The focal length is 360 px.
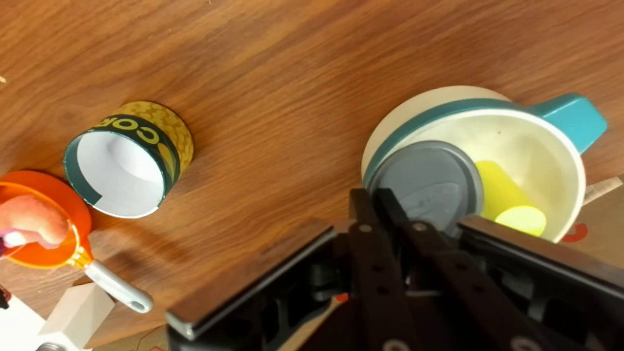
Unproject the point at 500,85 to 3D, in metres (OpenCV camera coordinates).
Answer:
(0.125, -0.060, 0.237)

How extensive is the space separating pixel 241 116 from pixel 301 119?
4.3cm

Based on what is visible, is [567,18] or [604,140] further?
[604,140]

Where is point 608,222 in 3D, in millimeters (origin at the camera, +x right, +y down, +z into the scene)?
(224, 36, 270)

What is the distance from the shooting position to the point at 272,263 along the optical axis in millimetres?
103

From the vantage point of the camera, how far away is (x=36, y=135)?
27.7 cm

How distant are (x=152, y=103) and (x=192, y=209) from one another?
9.4 cm

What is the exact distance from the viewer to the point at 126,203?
24.8 cm

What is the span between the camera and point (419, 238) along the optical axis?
0.376 feet

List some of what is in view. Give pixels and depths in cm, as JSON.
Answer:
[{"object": "yellow cylinder", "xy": [505, 195], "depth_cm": 22.3}]

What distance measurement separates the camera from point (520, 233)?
116 mm

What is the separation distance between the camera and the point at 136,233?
12.59 inches

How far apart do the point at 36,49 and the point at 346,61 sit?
211 millimetres

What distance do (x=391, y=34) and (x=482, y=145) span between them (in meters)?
0.099

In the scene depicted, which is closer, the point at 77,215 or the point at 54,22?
the point at 54,22

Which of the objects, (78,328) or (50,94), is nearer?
(50,94)

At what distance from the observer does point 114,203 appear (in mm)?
246

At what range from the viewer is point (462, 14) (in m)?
0.217
